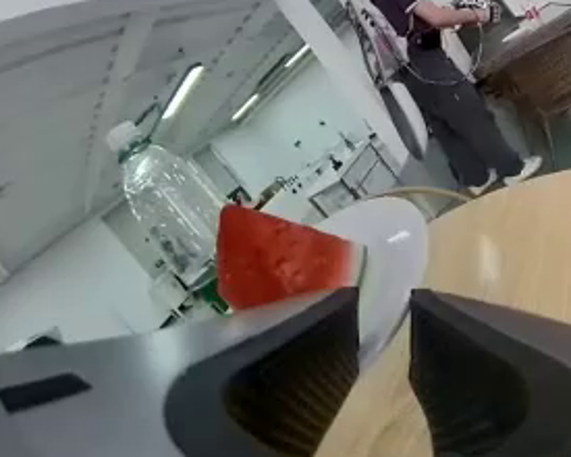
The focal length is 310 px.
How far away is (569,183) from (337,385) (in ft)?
0.974

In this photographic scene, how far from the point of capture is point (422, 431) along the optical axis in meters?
0.208

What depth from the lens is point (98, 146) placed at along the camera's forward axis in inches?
154.90

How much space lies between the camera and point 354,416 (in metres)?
0.269

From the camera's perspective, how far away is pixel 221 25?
3.240 meters

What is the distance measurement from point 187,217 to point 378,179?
2672mm

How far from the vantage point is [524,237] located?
24.3cm

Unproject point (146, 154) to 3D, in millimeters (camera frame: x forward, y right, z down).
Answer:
(293, -131, -62)

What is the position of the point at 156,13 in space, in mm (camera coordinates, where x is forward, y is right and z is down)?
(2253, -1179, -1663)

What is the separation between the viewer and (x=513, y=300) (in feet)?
0.704

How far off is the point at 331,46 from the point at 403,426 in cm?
329.5

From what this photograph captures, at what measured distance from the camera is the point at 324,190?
2.604 meters

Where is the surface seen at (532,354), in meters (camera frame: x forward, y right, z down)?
(0.057, 0.052, 0.032)

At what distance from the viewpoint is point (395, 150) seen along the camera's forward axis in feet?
10.121

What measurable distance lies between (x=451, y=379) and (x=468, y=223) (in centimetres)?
29.5

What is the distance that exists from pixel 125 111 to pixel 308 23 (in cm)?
244.1

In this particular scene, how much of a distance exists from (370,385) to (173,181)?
0.254 metres

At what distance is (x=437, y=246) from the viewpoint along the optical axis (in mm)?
346
